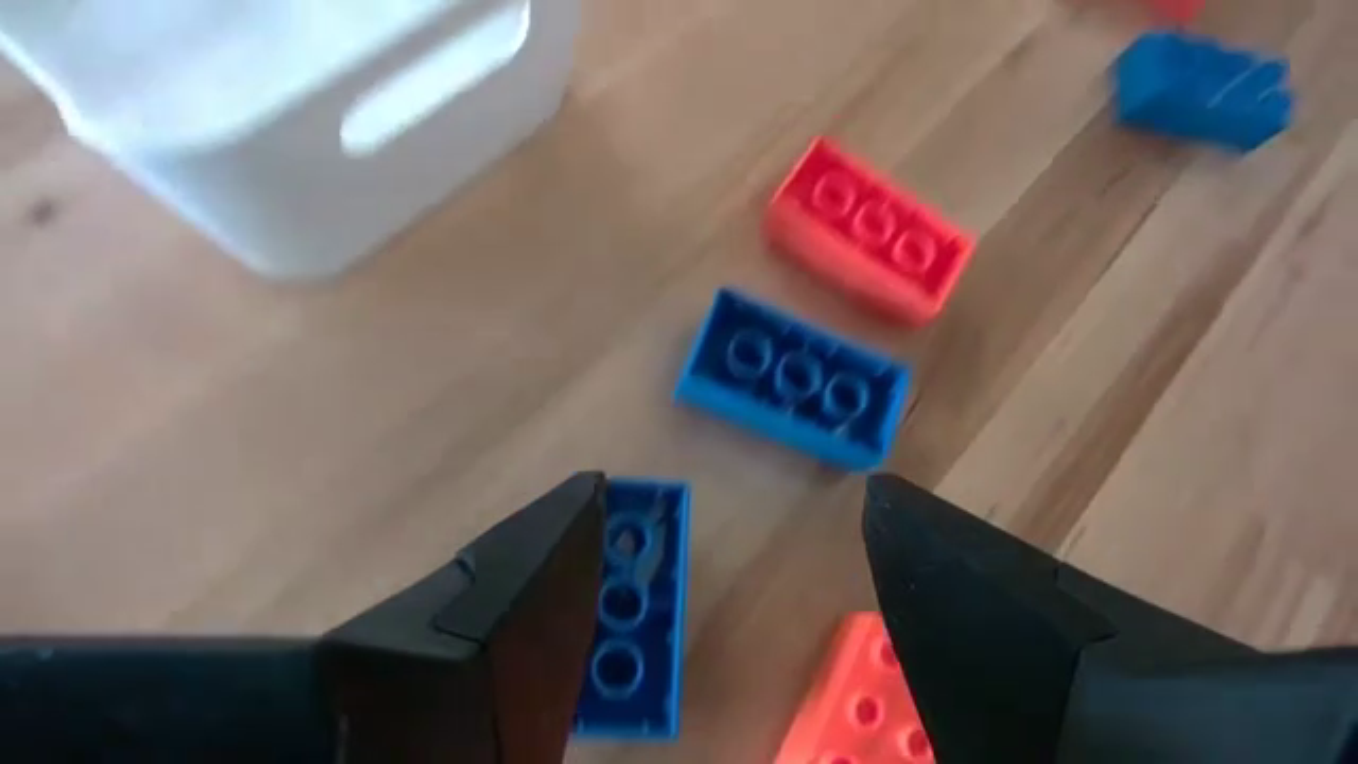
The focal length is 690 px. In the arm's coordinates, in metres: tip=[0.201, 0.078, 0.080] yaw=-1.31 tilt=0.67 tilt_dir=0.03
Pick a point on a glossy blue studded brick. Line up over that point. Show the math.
Glossy blue studded brick: at (633, 675)
Going straight down, the gripper lands at: (671, 545)
Gap right in the picture ≈ -0.010 m
Gap up in the picture ≈ -0.033 m
Picture right, in the arm's axes = (cos(yaw), sin(yaw)) = (cos(-1.31), sin(-1.31)) = (0.258, -0.966)
Picture up, in the arm's axes = (-sin(yaw), cos(yaw)) = (0.966, 0.258)
Move = gap right · picture right + gap up · picture up = -0.010 · (0.258, -0.966) + (-0.033) · (0.966, 0.258) = (-0.034, 0.001) m
New position = tip + move = (0.201, 0.078) + (-0.034, 0.001) = (0.167, 0.079) m
Length of the move = √((-0.034)² + 0.001²) = 0.034 m
Lined up before the move (within 0.02 m)? 0.034 ≥ 0.02, so no
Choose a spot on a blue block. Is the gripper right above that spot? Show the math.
Blue block: at (779, 378)
Going straight down, the gripper lands at: (671, 545)
Gap right in the picture ≈ 0.031 m
Gap up in the picture ≈ 0.048 m
Picture right, in the arm's axes = (cos(yaw), sin(yaw)) = (cos(-1.31), sin(-1.31)) = (0.258, -0.966)
Picture up, in the arm's axes = (-sin(yaw), cos(yaw)) = (0.966, 0.258)
Move = gap right · picture right + gap up · picture up = 0.031 · (0.258, -0.966) + 0.048 · (0.966, 0.258) = (0.054, -0.018) m
New position = tip + move = (0.201, 0.078) + (0.054, -0.018) = (0.255, 0.060) m
Length of the move = √(0.054² + (-0.018)²) = 0.057 m
Lined up (within 0.02 m)? 0.057 ≥ 0.02, so no
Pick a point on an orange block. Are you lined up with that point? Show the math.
Orange block: at (856, 724)
Going straight down, the gripper lands at: (671, 545)
Gap right in the picture ≈ 0.049 m
Gap up in the picture ≈ -0.045 m
Picture right, in the arm's axes = (cos(yaw), sin(yaw)) = (cos(-1.31), sin(-1.31)) = (0.258, -0.966)
Picture up, in the arm's axes = (-sin(yaw), cos(yaw)) = (0.966, 0.258)
Move = gap right · picture right + gap up · picture up = 0.049 · (0.258, -0.966) + (-0.045) · (0.966, 0.258) = (-0.031, -0.059) m
New position = tip + move = (0.201, 0.078) + (-0.031, -0.059) = (0.170, 0.019) m
Length of the move = √((-0.031)² + (-0.059)²) = 0.067 m
Lined up (within 0.02 m)? 0.067 ≥ 0.02, so no
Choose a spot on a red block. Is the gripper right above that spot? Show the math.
Red block: at (851, 226)
Going straight down, the gripper lands at: (671, 545)
Gap right in the picture ≈ 0.059 m
Gap up in the picture ≈ 0.101 m
Picture right, in the arm's axes = (cos(yaw), sin(yaw)) = (cos(-1.31), sin(-1.31)) = (0.258, -0.966)
Picture up, in the arm's axes = (-sin(yaw), cos(yaw)) = (0.966, 0.258)
Move = gap right · picture right + gap up · picture up = 0.059 · (0.258, -0.966) + 0.101 · (0.966, 0.258) = (0.113, -0.031) m
New position = tip + move = (0.201, 0.078) + (0.113, -0.031) = (0.314, 0.047) m
Length of the move = √(0.113² + (-0.031)²) = 0.117 m
Lined up (within 0.02 m)? 0.117 ≥ 0.02, so no
